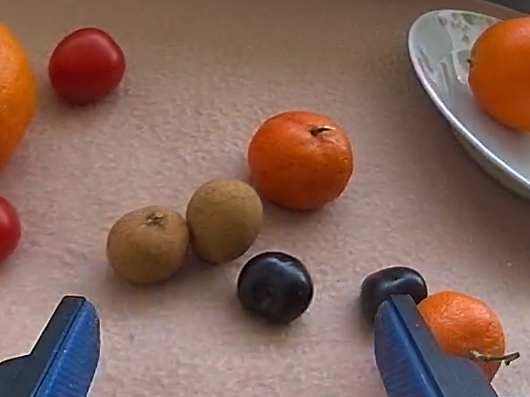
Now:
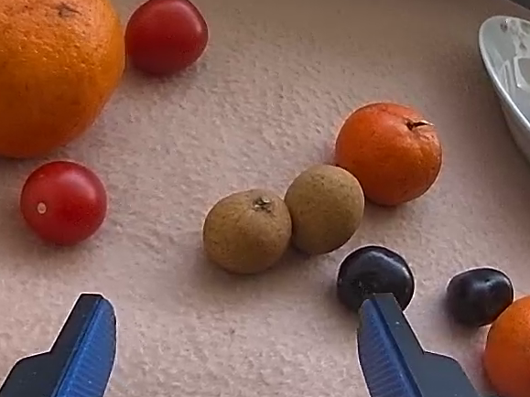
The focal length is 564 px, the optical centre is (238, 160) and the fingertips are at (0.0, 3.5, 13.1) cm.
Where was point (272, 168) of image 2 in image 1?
[184, 183]
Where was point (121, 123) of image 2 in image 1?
[44, 153]
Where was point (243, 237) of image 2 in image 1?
[135, 250]
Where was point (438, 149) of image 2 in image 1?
[346, 152]
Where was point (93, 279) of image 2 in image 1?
[10, 294]
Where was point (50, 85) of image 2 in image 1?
out of view
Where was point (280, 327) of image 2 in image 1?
[180, 332]
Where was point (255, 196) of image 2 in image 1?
[149, 212]
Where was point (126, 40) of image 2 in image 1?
[49, 75]
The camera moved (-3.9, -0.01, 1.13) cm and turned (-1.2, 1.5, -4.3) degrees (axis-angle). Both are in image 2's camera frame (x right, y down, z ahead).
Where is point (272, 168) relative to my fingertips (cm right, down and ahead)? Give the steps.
Same point in image 1: (184, 183)
Lens distortion: small
Corrected for the turn = (184, 183) rotated by (1.2, -1.5, 4.3) degrees = (168, 167)
Parallax in x = 168 - 272 = -104 px
Pixels from centre = 168 - 238 = -70 px
Depth = (focal length × move right - pixels from centre × move ahead) / parallax = (564 × (-3.9) - (-70) × 1.13) / (-104) = (-2199.6 - (-79.1)) / (-104) = -2120.5 / (-104) = 20.4 cm
Right of the camera = (x - centre x) × depth / focal length = (272 - 238) × 20.4 / 564 = 1.2 cm
Down from the camera = (y - centre y) × depth / focal length = (168 - 160) × 20.4 / 564 = 0.3 cm
From the fingertips = (right, down, depth) - fingertips = (1.2, 0.3, 20.4) - (0.0, 3.5, 13.1) = (1.2, -3.2, 7.3) cm
Would closing now pinch that exact spot? no
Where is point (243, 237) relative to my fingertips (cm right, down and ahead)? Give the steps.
Same point in image 1: (135, 250)
Lens distortion: small
Corrected for the turn = (135, 250) rotated by (1.2, -1.5, 4.3) degrees = (114, 230)
Parallax in x = 114 - 243 = -129 px
Pixels from centre = 114 - 238 = -124 px
Depth = (focal length × move right - pixels from centre × move ahead) / parallax = (564 × (-3.9) - (-124) × 1.13) / (-129) = (-2199.6 - (-140.12)) / (-129) = -2059.48 / (-129) = 16.0 cm
Right of the camera = (x - centre x) × depth / focal length = (243 - 238) × 16.0 / 564 = 0.1 cm
Down from the camera = (y - centre y) × depth / focal length = (237 - 160) × 16.0 / 564 = 2.2 cm
From the fingertips = (right, down, depth) - fingertips = (0.1, 2.2, 16.0) - (0.0, 3.5, 13.1) = (0.1, -1.3, 2.9) cm
Would closing now pinch that exact spot? no
